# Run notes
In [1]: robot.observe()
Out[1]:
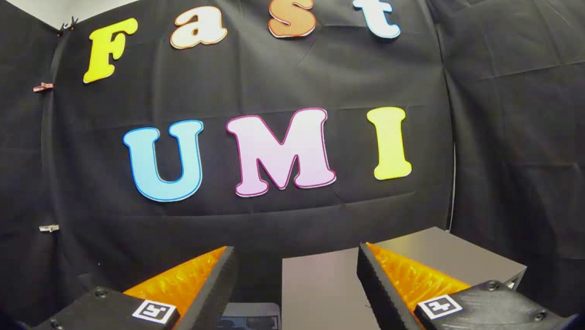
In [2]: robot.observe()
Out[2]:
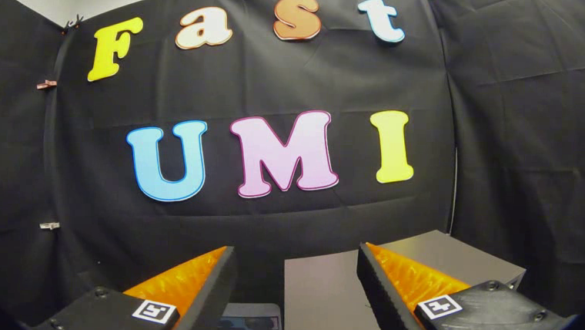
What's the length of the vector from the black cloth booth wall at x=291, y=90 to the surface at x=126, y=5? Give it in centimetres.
Between the black cloth booth wall at x=291, y=90 and the surface at x=126, y=5, the distance is 59cm.
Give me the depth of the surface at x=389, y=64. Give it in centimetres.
The surface at x=389, y=64 lies at roughly 54cm from the camera.
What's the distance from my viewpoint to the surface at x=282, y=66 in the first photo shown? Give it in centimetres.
The photo places the surface at x=282, y=66 in the first photo shown at a depth of 52cm.
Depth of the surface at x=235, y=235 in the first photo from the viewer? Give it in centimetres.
The range from the camera to the surface at x=235, y=235 in the first photo is 53cm.
